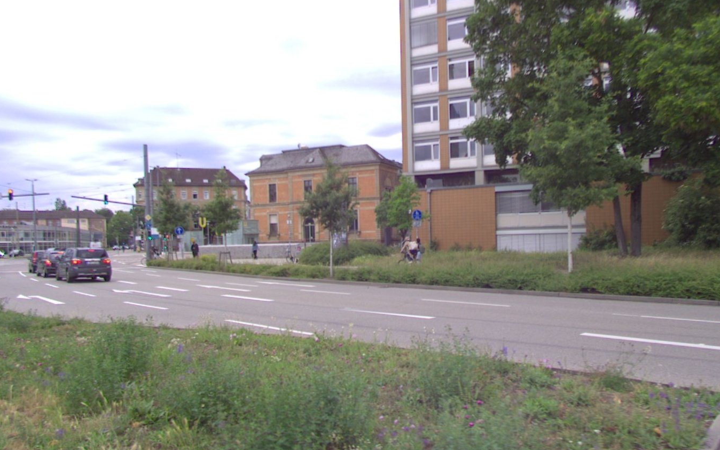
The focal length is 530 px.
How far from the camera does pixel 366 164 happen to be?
66.9 metres

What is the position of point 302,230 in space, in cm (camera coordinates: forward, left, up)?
(7058, 749, -77)

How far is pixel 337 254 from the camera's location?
33.7 metres

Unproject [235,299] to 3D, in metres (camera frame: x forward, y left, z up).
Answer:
(17.19, 3.99, -2.34)

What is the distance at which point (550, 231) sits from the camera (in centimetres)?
3433

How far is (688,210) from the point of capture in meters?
28.4

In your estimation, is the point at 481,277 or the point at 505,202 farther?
the point at 505,202

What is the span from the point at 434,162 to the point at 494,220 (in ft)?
52.9

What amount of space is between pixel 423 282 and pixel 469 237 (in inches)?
736

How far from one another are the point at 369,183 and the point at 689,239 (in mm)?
41789

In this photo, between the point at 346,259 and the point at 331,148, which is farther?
the point at 331,148

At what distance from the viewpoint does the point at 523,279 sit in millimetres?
16316

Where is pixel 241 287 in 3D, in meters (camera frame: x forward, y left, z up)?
(23.46, 5.16, -2.67)

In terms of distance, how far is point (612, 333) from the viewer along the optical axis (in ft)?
29.3

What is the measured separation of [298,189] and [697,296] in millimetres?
60638

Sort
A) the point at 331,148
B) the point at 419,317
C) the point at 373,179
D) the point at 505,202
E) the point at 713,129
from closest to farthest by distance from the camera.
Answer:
the point at 419,317 < the point at 713,129 < the point at 505,202 < the point at 373,179 < the point at 331,148

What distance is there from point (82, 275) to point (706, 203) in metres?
31.3

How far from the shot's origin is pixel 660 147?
18.3 metres

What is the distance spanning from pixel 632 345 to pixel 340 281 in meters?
15.8

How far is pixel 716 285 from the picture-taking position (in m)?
12.4

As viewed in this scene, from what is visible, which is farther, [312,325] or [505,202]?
[505,202]

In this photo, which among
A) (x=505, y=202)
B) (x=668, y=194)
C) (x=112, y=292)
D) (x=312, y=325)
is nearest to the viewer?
(x=312, y=325)

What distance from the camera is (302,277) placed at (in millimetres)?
25341
